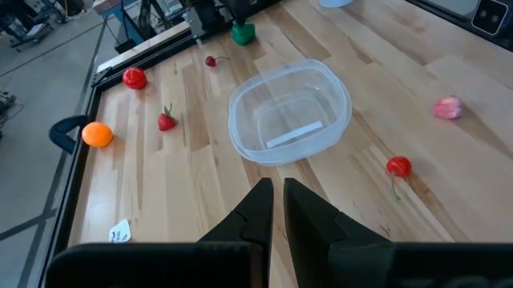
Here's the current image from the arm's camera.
Query: If the red tomato at (399,164) and the strawberry at (168,122) were towed in a line straight toward the camera, would the red tomato at (399,164) be in front?
Result: yes
Query: Which way do you tap the strawberry at (168,122), left or right in this view, to open the gap between it and the red tomato at (399,164)?
Result: left
Query: Measured horizontally, which is nearer the left border of the photo: the strawberry at (168,122) or the red tomato at (399,164)?
Result: the strawberry
